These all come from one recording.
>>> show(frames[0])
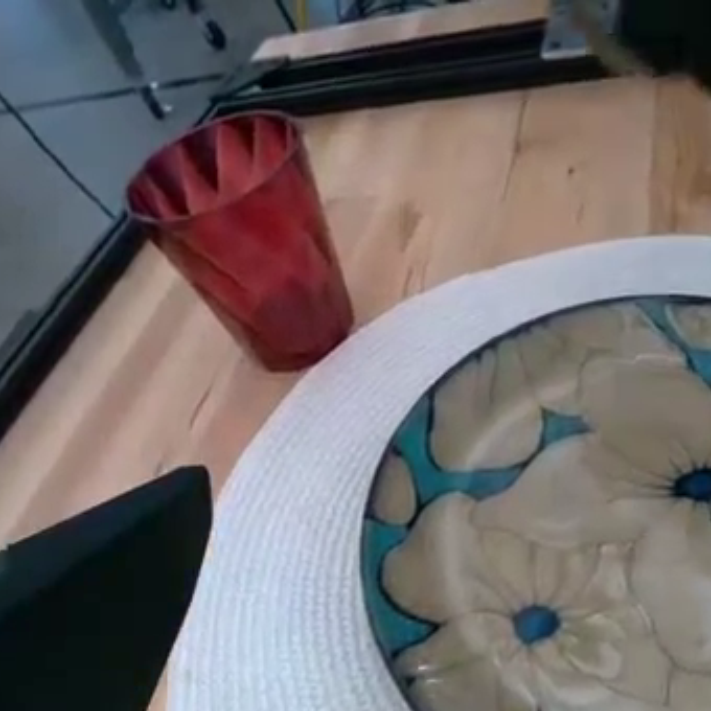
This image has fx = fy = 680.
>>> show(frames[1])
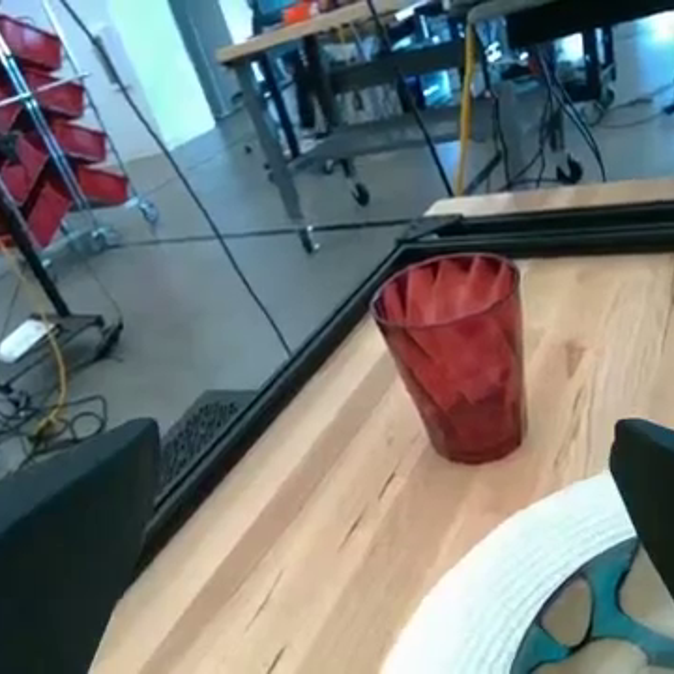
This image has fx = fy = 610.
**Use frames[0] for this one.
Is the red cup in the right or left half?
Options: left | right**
left

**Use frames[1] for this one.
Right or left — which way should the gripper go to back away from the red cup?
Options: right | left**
left

